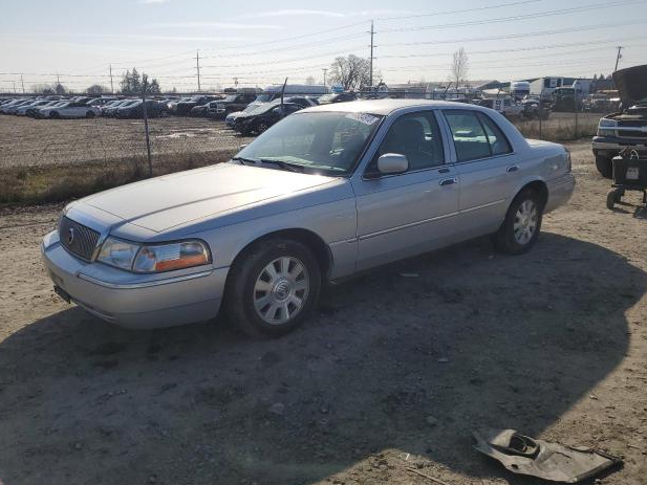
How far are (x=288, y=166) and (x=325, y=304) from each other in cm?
121

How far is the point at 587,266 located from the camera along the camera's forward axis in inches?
228

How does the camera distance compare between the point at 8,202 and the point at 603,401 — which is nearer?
the point at 603,401

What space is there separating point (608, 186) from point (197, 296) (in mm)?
8944

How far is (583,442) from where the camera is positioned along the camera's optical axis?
2.96m

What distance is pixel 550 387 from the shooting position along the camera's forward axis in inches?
138

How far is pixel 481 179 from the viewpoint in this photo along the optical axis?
5363 mm

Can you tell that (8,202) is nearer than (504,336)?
No

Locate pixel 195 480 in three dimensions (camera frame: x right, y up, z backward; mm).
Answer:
(-608, -1130, -2668)

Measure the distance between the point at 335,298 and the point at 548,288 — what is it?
198 centimetres

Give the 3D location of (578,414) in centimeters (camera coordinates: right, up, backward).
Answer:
(145, -98, -322)

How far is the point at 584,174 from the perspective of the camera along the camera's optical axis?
11.7 meters

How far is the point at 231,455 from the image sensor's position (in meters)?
2.85

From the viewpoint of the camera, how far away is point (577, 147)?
17493mm

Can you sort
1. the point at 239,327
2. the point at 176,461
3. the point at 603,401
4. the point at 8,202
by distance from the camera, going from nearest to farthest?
the point at 176,461
the point at 603,401
the point at 239,327
the point at 8,202

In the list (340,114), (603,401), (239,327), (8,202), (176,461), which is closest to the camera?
(176,461)

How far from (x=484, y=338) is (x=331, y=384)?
1326 millimetres

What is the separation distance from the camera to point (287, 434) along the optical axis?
303 cm

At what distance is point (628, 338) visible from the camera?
418 cm

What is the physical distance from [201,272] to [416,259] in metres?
2.92

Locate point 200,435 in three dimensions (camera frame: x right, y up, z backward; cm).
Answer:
(-66, -104, -302)

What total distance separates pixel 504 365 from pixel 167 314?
2255 millimetres
